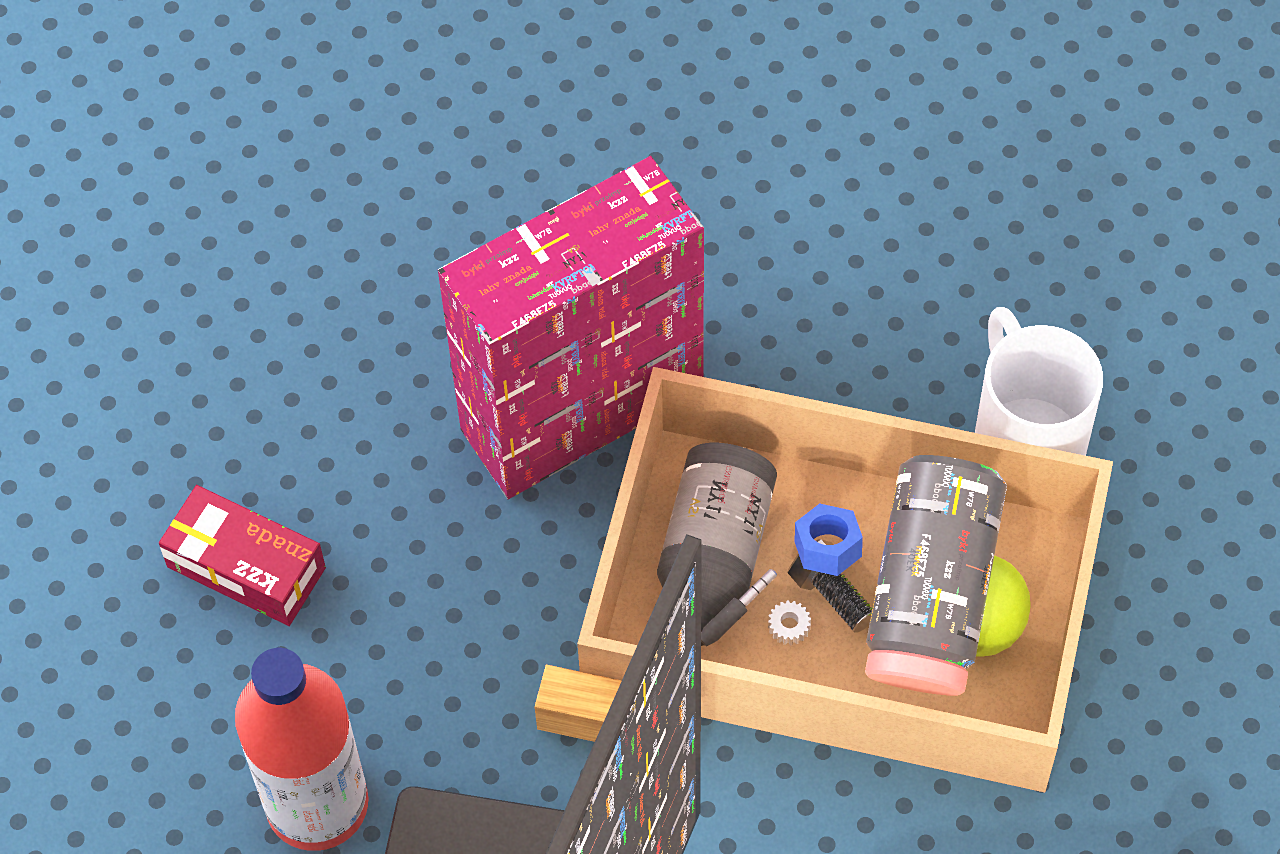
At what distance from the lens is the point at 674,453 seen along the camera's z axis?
6.813 feet

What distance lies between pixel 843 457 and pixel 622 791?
53.7 cm

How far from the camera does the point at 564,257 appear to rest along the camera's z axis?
1904 millimetres

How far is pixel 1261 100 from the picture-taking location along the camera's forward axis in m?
2.201

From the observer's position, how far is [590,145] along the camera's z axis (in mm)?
2192

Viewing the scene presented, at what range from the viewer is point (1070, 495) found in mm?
2027

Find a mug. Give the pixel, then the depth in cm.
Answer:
[1039,386], 207.4 cm

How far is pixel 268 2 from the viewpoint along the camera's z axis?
2253mm

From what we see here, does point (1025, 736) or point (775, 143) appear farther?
point (775, 143)

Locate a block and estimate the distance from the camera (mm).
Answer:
(573, 702), 1957 mm

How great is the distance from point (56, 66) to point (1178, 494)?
84.3 centimetres

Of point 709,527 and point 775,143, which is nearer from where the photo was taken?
point 709,527

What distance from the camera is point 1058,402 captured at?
6.829ft

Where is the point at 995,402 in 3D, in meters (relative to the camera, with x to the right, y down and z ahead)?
(0.225, -0.015, 1.983)

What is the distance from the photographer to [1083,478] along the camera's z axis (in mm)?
2002

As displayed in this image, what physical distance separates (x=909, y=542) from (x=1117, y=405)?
0.256 m

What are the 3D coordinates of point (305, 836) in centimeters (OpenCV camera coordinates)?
(-20.6, 25.2, 193.3)

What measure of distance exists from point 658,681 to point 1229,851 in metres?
0.547
